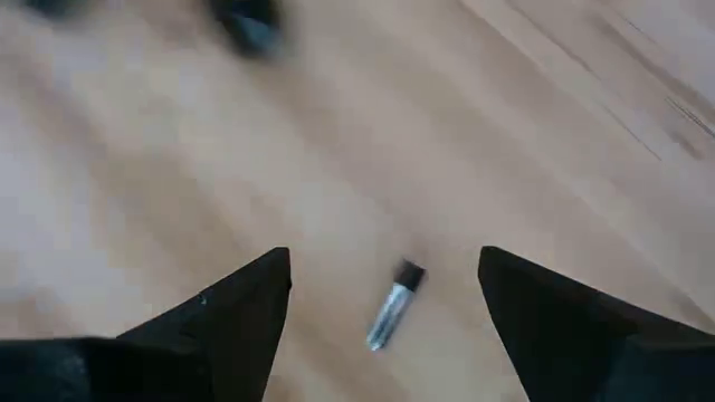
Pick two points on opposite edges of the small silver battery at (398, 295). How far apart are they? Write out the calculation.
True span ≈ 5.2 cm
Edge pixels: (373, 350), (414, 264)
Apparent span = √((414 - 373)² + (350 - 264)²) = 95 px
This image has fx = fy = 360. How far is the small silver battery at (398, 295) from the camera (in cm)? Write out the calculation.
Depth = focal length · true span / apparent span = 360 · 5.2 / 95 = 19.7 cm
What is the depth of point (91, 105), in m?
0.218
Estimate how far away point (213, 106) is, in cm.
21.7
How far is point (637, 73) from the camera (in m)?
0.218
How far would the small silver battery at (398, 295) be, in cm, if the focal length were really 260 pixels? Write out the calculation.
Depth = focal length · true span / apparent span = 260 · 5.2 / 95 = 14.2 cm
